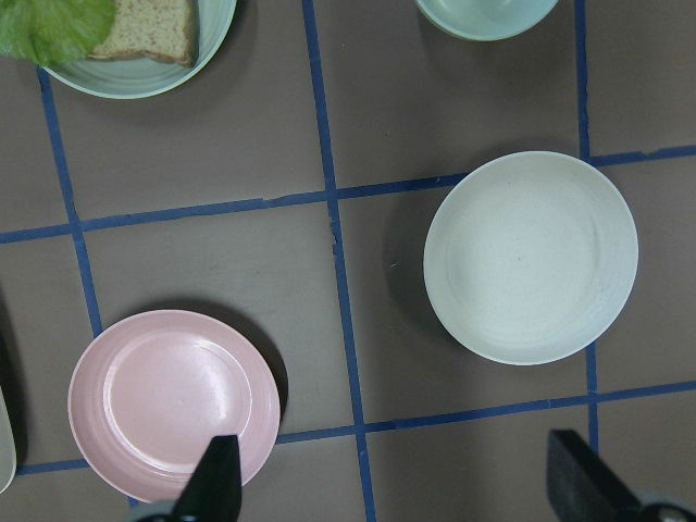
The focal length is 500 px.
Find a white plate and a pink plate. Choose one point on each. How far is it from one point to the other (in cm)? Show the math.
White plate: at (530, 260), depth ≈ 48.9 cm
Pink plate: at (170, 380), depth ≈ 50.2 cm
Offset in the image plane ≈ 37.3 cm
Depth offset = 50.2 - 48.9 = 1.3 cm
Distance = √(offset in the image plane² + depth offset²) = √(37.3² + 1.3²) = 37.3 cm
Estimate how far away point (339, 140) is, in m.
0.47
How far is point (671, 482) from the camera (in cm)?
54.3
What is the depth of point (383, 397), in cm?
51.6
